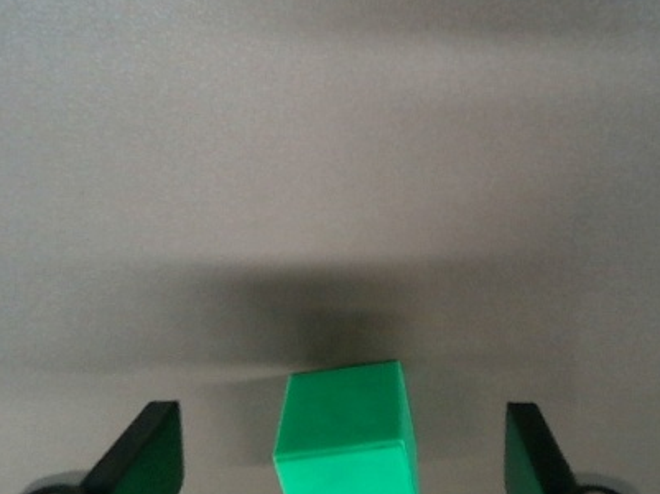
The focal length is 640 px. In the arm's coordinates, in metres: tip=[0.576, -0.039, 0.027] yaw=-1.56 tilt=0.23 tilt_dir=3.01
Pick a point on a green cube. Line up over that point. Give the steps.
Green cube: at (348, 461)
Spot straight below the gripper: (343, 450)
Gap right in the picture ≈ 0.002 m
Gap up in the picture ≈ 0.005 m
Picture right, in the arm's axes = (cos(yaw), sin(yaw)) = (cos(-1.56), sin(-1.56)) = (0.011, -1.000)
Picture up, in the arm's axes = (-sin(yaw), cos(yaw)) = (1.000, 0.011)
Move = gap right * picture right + gap up * picture up = 0.002 * (0.011, -1.000) + 0.005 * (1.000, 0.011) = (0.005, -0.002) m
Target = tip + move = (0.576, -0.039) + (0.005, -0.002) = (0.581, -0.041) m
Length of the move = sqrt(0.005^2 + (-0.002)^2) = 0.005 m
Lined up already (within 0.02 m)? 0.005 < 0.02, so yes
